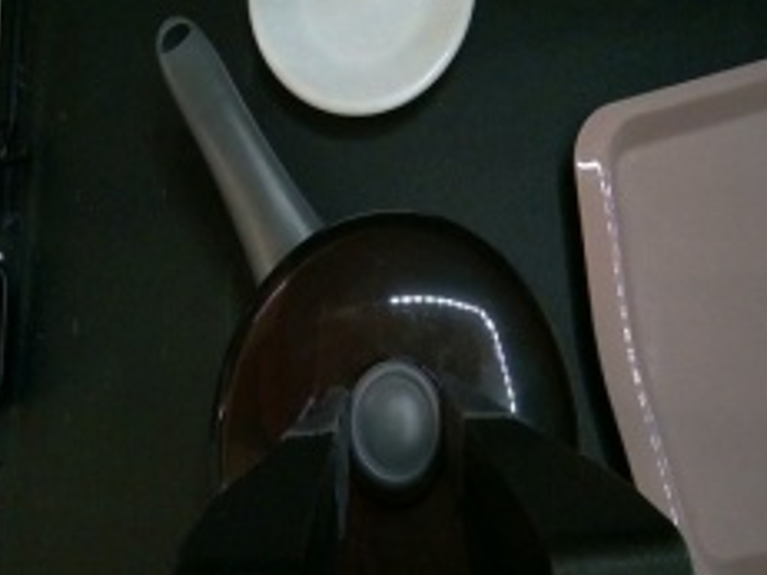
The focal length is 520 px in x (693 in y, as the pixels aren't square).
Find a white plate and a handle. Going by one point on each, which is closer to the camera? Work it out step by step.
White plate: pixel (356, 18), depth ≈ 24.2 cm
Handle: pixel (273, 217), depth ≈ 19.8 cm
Compare the depths: 19.8 < 24.2
Closer to the camera: handle
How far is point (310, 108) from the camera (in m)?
0.242
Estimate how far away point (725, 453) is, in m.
0.201
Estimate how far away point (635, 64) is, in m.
0.234
